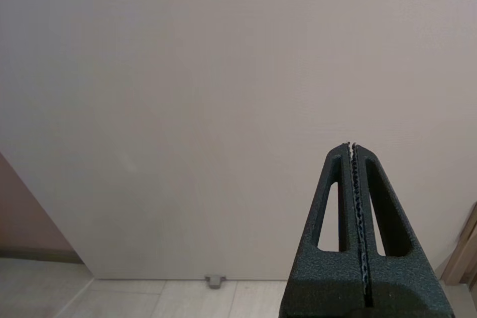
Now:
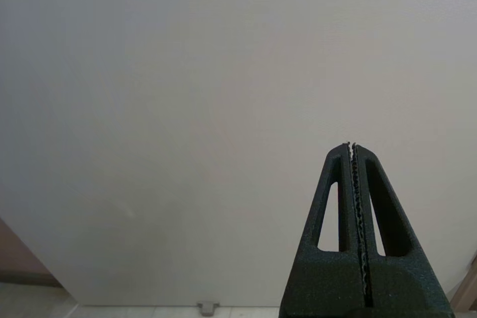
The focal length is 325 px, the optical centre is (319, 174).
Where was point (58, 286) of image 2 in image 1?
[78, 262]
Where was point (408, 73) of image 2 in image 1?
[397, 52]
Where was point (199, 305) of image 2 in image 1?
[207, 278]
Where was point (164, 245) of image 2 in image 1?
[176, 218]
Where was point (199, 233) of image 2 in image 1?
[209, 206]
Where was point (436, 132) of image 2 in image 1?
[422, 107]
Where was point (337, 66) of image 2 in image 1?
[334, 46]
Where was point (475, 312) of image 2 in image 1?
[465, 285]
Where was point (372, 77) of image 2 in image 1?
[365, 55]
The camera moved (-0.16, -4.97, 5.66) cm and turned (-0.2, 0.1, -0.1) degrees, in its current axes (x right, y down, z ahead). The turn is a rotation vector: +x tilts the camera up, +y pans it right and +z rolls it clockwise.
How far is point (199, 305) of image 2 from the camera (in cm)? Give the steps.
In image 1: (207, 278)
Lens distortion: small
With the camera's turn undone = (207, 278) rotated by (0.2, -0.1, 0.1) degrees = (206, 277)
Shift in y = 277 - 305 = -28 px
Pixels from centre = 277 - 174 = 103 px
Depth = (focal length * move down - pixels from centre * move ahead) / shift = (325 * (-4.97) - 103 * 5.66) / (-28) = (-1615.25 - 582.98) / (-28) = -2198.23 / (-28) = 78.5 cm
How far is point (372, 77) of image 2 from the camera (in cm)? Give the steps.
In image 1: (365, 55)
Lens distortion: small
With the camera's turn undone = (365, 55) rotated by (0.2, -0.1, 0.1) degrees = (365, 54)
Shift in y = 54 - 77 = -23 px
Pixels from centre = 54 - 174 = -120 px
Depth = (focal length * move down - pixels from centre * move ahead) / shift = (325 * (-4.97) - (-120) * 5.66) / (-23) = (-1615.25 - (-679.2)) / (-23) = -936.05 / (-23) = 40.7 cm
